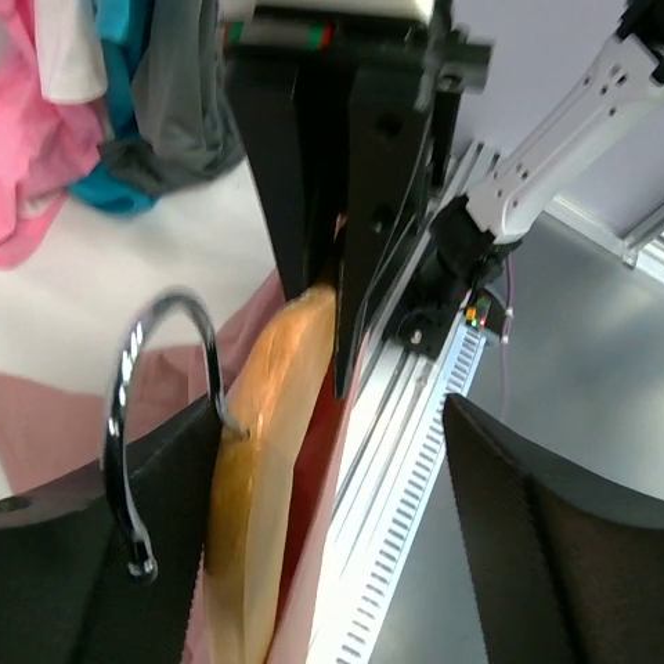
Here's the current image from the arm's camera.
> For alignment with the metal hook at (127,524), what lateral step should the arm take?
0.030 m left.
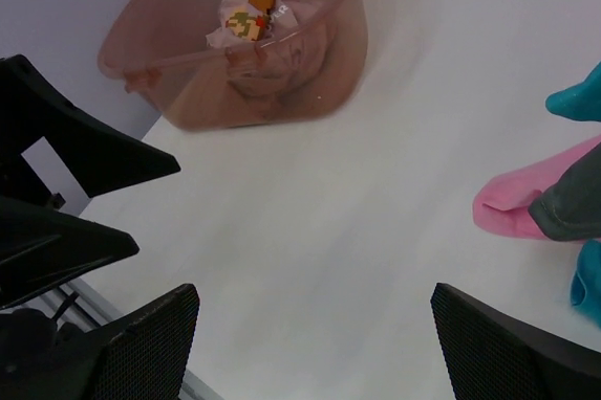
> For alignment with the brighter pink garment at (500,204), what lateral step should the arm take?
0.192 m right.
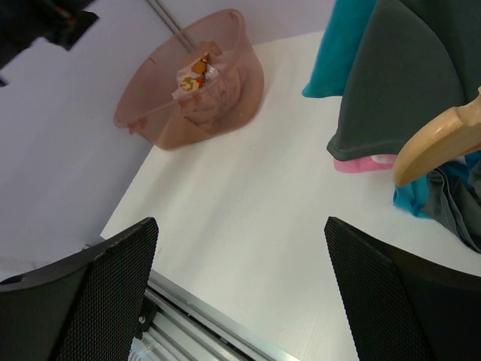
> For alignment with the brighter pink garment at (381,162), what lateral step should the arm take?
0.227 m right.
